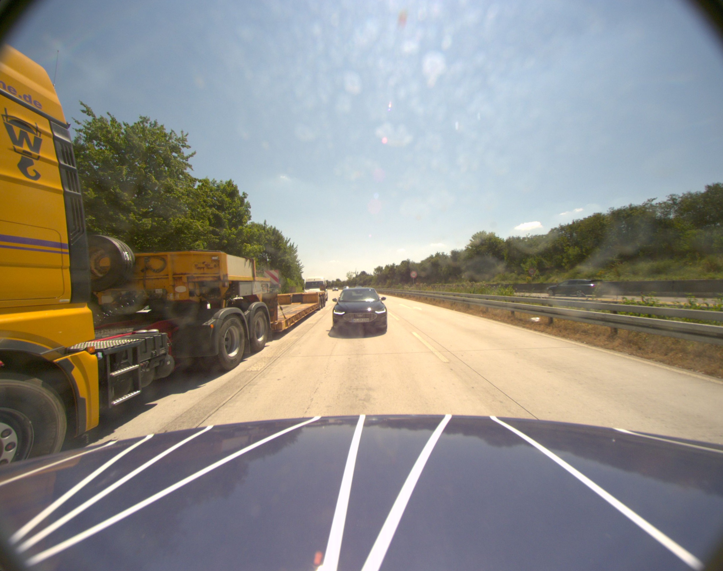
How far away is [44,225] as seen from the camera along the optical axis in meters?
2.08

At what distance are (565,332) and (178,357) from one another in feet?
30.8

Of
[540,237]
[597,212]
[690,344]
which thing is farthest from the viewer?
[540,237]

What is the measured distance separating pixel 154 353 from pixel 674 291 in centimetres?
2664

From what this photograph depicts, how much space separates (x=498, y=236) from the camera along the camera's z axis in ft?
148

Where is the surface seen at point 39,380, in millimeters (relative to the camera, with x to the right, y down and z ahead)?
(-2580, 732, 2026)

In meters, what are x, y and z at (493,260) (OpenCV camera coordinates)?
(21.47, -4.50, 41.75)

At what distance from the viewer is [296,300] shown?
647 inches

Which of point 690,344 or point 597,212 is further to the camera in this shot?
point 597,212

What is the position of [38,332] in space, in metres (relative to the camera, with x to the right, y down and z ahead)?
(-2.60, 0.36, 2.04)

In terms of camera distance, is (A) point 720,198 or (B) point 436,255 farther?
(B) point 436,255

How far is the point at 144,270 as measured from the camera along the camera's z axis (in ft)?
13.9

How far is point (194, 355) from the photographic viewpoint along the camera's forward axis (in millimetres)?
4155

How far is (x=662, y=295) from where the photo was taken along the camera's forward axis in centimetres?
1713

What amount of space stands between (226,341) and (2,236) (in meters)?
3.44

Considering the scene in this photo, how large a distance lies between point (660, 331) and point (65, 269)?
8686 millimetres

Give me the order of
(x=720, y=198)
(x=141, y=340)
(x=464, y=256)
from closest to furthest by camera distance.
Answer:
(x=141, y=340) → (x=720, y=198) → (x=464, y=256)

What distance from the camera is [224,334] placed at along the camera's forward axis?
15.5 ft

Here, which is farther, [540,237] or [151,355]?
[540,237]

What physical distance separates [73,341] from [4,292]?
23.4 inches

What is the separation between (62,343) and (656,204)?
31975 mm

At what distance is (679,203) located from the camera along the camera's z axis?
66.9 feet

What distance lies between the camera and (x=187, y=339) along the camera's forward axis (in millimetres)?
4149
